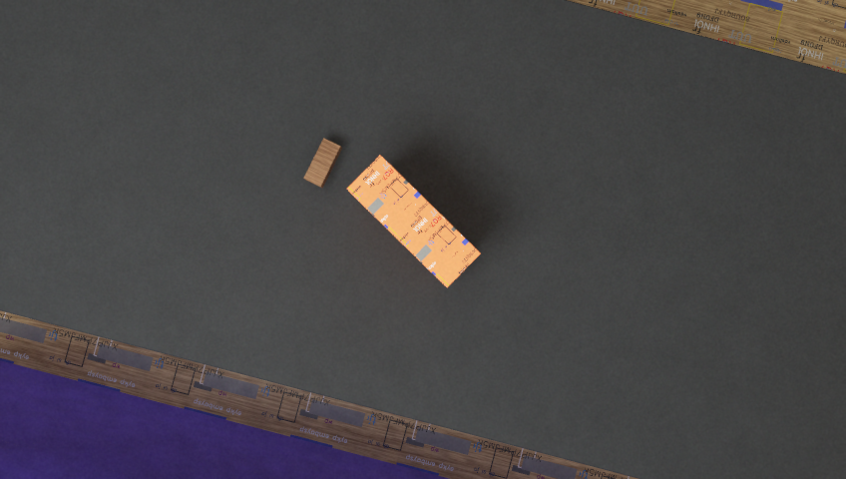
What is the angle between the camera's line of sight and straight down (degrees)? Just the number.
2

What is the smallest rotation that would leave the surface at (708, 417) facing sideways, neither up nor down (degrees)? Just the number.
90

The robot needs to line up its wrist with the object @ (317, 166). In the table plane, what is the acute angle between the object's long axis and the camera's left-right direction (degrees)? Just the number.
64

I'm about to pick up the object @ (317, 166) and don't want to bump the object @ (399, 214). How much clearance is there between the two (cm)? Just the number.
4.7

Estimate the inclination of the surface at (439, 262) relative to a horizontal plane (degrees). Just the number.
0

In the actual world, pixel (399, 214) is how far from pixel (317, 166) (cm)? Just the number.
17.9

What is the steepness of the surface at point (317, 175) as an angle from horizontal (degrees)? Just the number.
0

